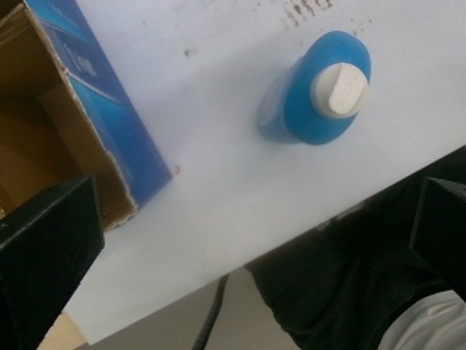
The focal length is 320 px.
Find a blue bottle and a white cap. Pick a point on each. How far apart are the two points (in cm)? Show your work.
Blue bottle: at (313, 104), depth ≈ 19.8 cm
White cap: at (338, 91), depth ≈ 18.2 cm
Difference in the image plane ≈ 1.1 cm
Depth difference = 19.8 - 18.2 = 1.6 cm
Straight-line distance = √(difference in the image plane² + depth difference²) = √(1.1² + 1.6²) = 1.9 cm
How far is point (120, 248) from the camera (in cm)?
39.4
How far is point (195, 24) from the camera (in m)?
0.360
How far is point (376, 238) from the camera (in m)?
0.544
